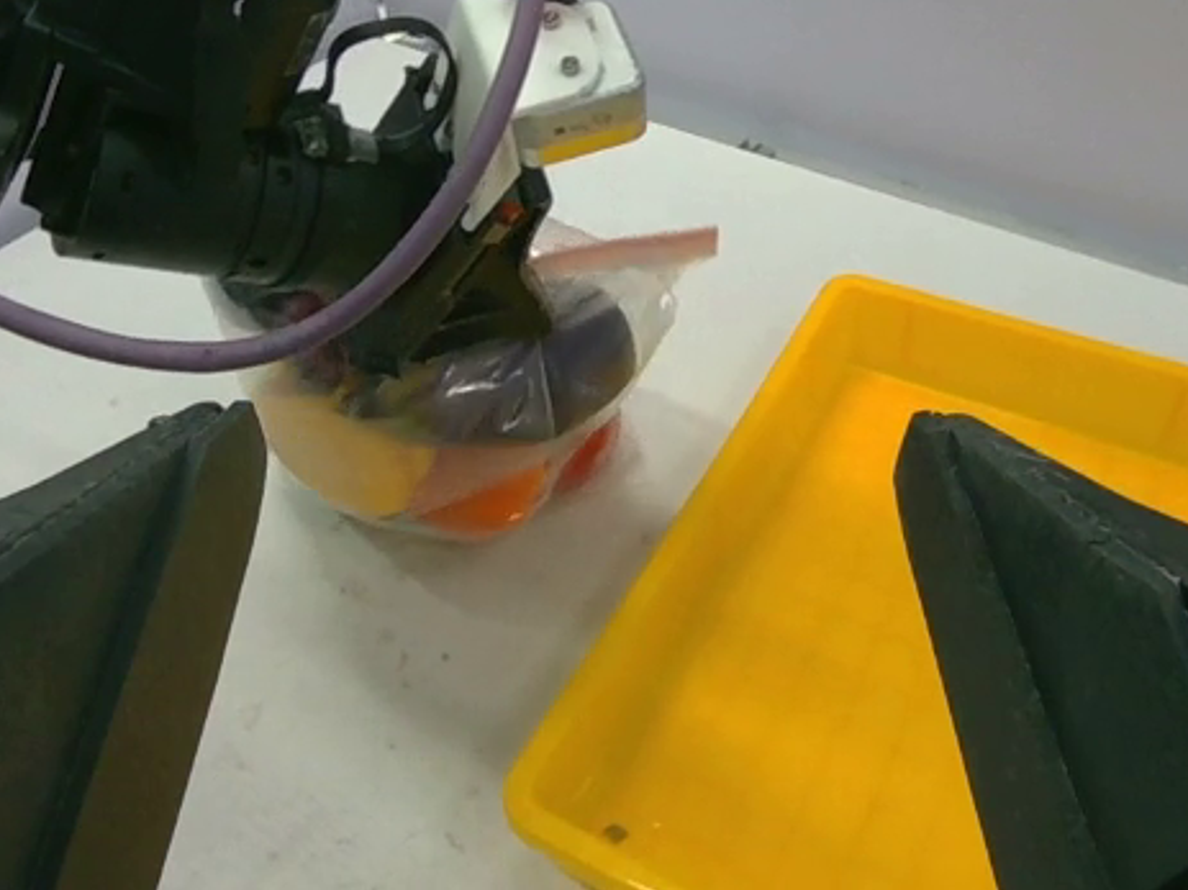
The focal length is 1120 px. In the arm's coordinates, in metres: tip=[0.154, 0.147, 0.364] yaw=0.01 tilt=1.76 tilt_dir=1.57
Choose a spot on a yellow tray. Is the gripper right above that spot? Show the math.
Yellow tray: pixel (737, 770)
Spot straight below the gripper: below the image
Gap right in the image ≈ 0.039 m
Gap up in the image ≈ 0.141 m
Image right, in the arm's axes = (cos(yaw), sin(yaw)) = (cos(0.01), sin(0.01)) = (1.000, 0.010)
Image up, in the arm's axes = (-sin(yaw), cos(yaw)) = (-0.010, 1.000)
Move = gap right · image right + gap up · image up = 0.039 · (1.000, 0.010) + 0.141 · (-0.010, 1.000) = (0.038, 0.141) m
New position = tip + move = (0.154, 0.147) + (0.038, 0.141) = (0.192, 0.288) m
Distance to move = √(0.038² + 0.141²) = 0.146 m
Lined up (within 0.02 m)? 0.146 ≥ 0.02, so no
